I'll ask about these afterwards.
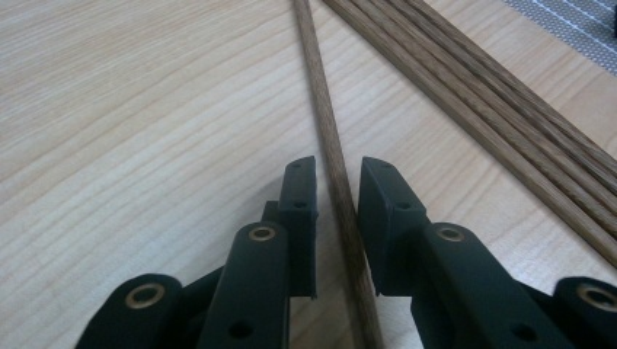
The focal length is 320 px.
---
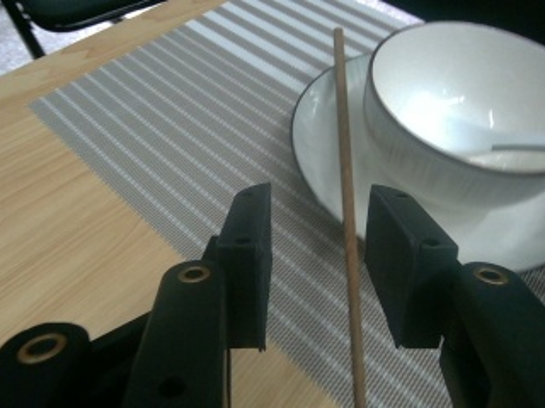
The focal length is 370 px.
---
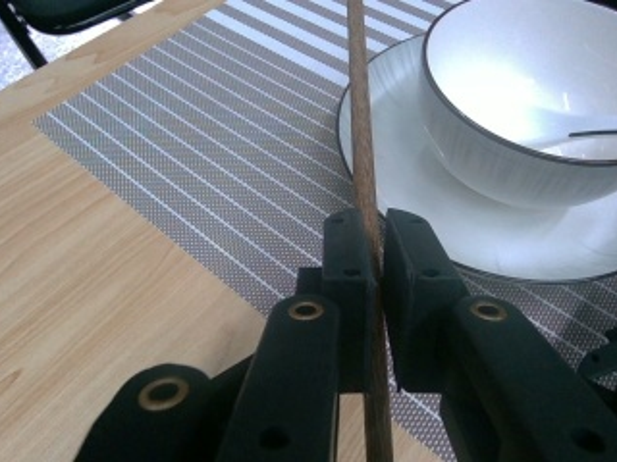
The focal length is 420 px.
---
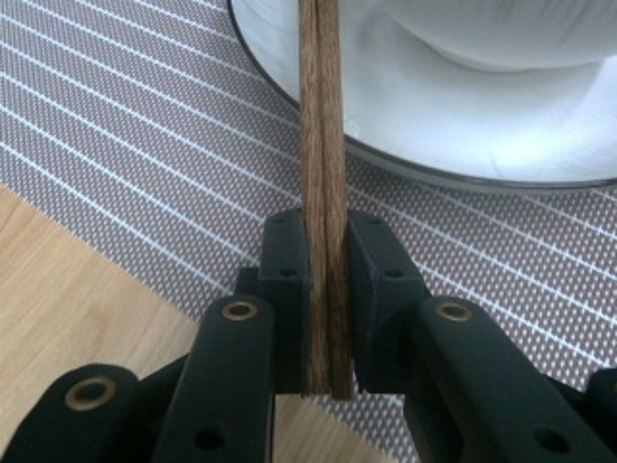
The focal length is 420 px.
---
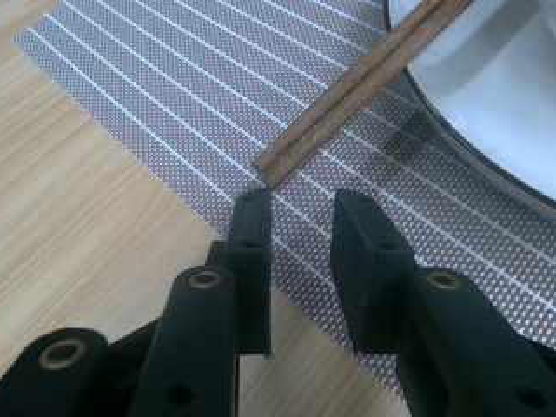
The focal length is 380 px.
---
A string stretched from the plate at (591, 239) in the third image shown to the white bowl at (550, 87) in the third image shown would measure 0.080 m.
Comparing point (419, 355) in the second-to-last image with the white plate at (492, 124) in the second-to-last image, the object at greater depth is the white plate at (492, 124) in the second-to-last image.
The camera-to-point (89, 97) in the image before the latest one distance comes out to 0.164 m.
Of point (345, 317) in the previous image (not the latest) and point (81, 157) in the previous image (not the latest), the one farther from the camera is point (81, 157) in the previous image (not the latest).
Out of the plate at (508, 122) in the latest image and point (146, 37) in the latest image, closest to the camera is the plate at (508, 122) in the latest image.
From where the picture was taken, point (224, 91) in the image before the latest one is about 0.161 m away.
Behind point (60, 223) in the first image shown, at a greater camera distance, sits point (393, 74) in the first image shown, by 0.029 m.
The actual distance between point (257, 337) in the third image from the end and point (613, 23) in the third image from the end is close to 0.225 m.
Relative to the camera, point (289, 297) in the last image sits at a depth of 0.127 m.
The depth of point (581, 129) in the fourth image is 0.137 m.
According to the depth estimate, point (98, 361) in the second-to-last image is 0.121 m from the camera.
